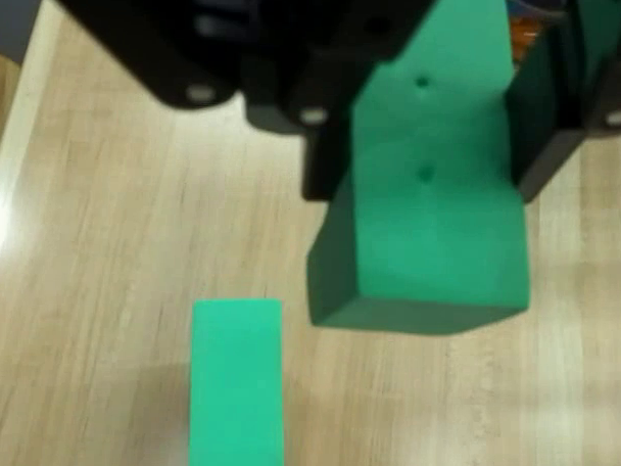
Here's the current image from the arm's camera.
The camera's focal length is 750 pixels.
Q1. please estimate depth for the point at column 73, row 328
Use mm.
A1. 333

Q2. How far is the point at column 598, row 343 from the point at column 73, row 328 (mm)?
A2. 236

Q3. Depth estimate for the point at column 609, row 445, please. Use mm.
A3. 330

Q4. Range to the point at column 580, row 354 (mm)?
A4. 342

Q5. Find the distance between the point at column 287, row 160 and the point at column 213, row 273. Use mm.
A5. 66

